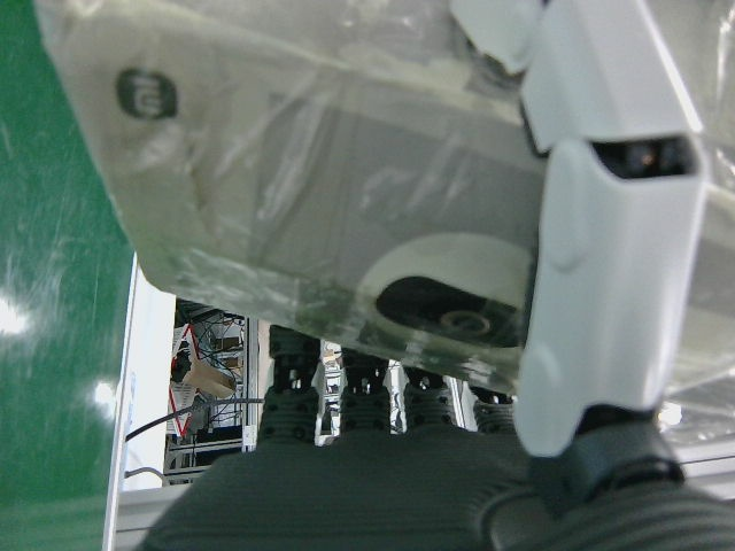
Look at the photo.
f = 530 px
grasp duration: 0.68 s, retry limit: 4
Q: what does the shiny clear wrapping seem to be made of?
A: thin plastic film
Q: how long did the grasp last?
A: 0.68 s
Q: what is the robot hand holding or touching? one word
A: box
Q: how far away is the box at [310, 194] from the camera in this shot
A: 94 mm.
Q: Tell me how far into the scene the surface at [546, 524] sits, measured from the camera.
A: 77 mm.
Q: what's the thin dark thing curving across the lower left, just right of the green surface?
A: a black cable
